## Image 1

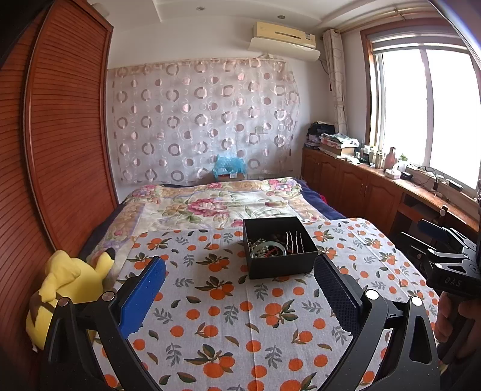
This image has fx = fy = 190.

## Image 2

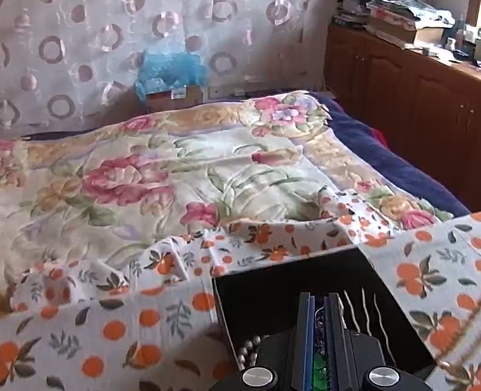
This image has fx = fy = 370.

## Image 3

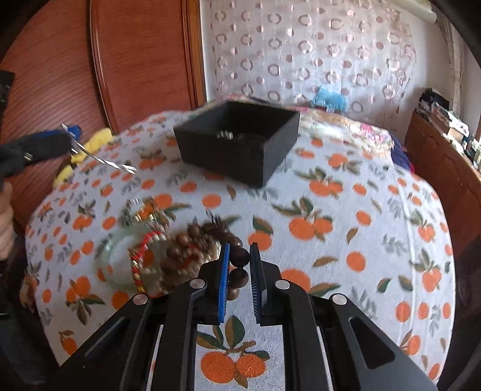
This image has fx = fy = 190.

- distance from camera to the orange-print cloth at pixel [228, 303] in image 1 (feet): 0.9
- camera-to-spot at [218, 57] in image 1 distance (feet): 5.3
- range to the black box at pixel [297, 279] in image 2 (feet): 1.0
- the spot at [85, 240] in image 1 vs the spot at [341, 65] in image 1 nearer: spot at [85, 240] in image 1
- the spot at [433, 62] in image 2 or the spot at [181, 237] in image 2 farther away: spot at [433, 62] in image 2
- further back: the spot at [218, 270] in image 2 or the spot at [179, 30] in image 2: spot at [179, 30] in image 2
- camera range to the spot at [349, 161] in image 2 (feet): 3.6
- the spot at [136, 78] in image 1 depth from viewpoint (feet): 4.8
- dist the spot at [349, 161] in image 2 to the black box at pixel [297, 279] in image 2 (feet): 2.8
